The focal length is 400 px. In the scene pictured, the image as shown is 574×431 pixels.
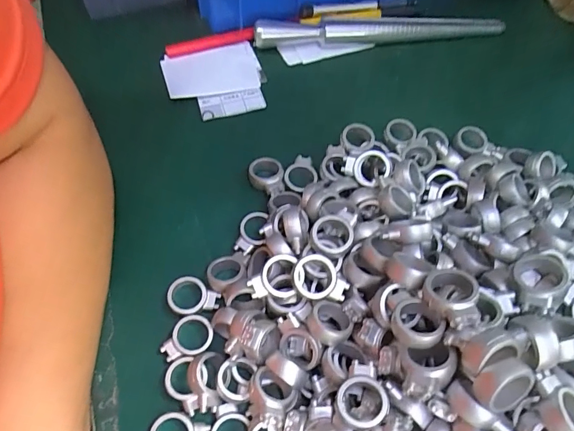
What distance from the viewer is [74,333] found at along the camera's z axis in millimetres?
222

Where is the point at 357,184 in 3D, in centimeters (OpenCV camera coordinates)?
(5.1, -2.1, 29.3)

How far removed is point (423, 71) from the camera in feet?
1.32

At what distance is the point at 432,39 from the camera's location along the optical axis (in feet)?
1.30

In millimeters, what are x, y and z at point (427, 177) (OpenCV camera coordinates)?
(107, -28, 309)

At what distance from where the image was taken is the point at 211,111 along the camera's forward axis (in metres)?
0.35

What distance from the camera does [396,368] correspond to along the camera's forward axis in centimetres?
20.7

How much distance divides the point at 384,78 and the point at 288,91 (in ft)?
0.30

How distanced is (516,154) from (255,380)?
0.27 metres

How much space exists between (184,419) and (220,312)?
66 mm

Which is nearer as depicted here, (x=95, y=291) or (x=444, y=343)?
(x=444, y=343)

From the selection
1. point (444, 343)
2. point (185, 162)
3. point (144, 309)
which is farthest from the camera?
point (185, 162)

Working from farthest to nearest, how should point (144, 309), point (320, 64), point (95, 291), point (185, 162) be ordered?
point (320, 64) → point (185, 162) → point (144, 309) → point (95, 291)

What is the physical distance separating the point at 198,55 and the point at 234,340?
262mm

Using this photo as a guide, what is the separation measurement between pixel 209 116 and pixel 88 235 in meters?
0.15

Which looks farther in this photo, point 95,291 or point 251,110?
point 251,110

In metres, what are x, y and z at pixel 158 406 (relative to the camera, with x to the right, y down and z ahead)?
(-0.080, 0.119, 0.238)

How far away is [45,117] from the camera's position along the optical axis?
21.8 centimetres

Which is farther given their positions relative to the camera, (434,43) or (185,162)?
(434,43)

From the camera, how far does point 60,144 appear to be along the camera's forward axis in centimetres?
22.7

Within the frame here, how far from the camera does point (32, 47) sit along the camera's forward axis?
207 mm

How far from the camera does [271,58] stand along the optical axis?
387 mm
